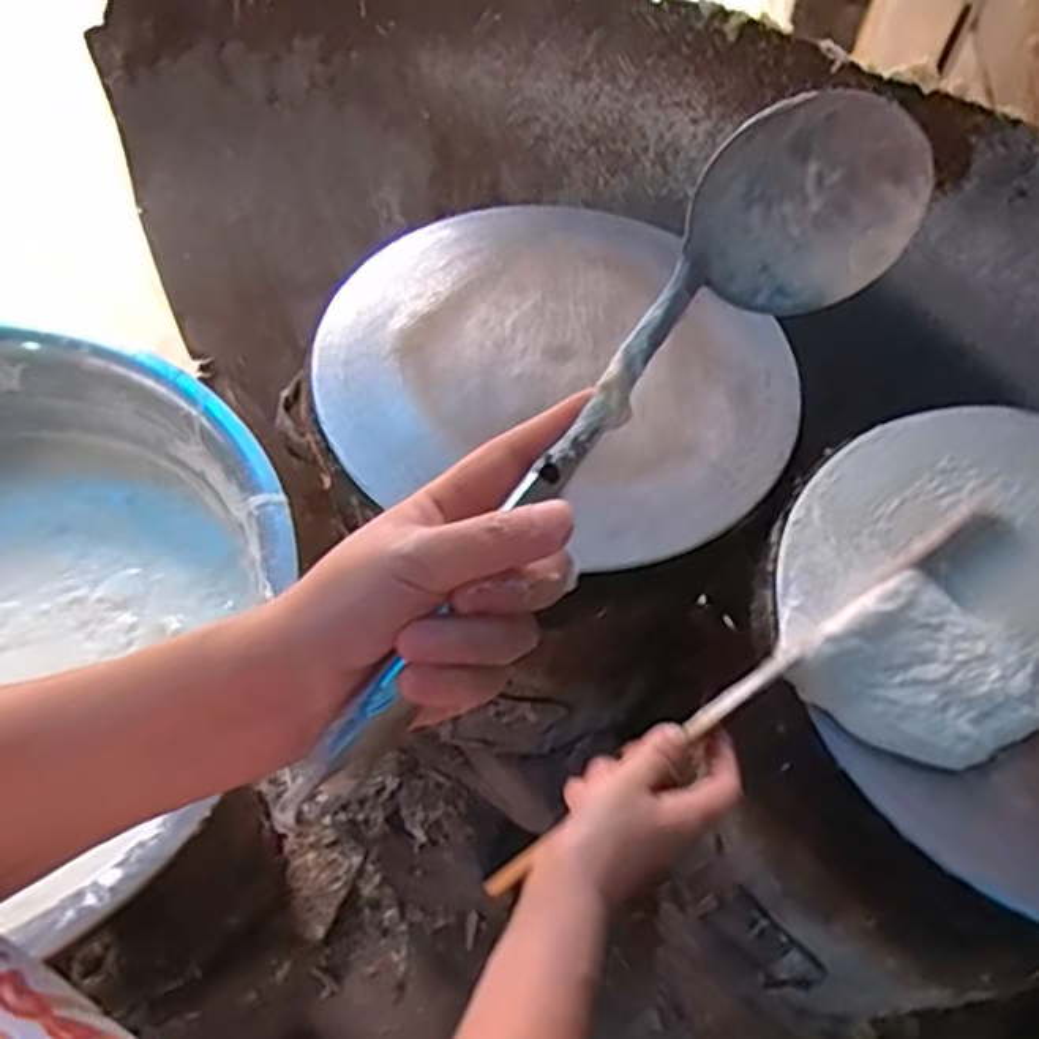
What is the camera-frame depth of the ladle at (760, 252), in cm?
32.8
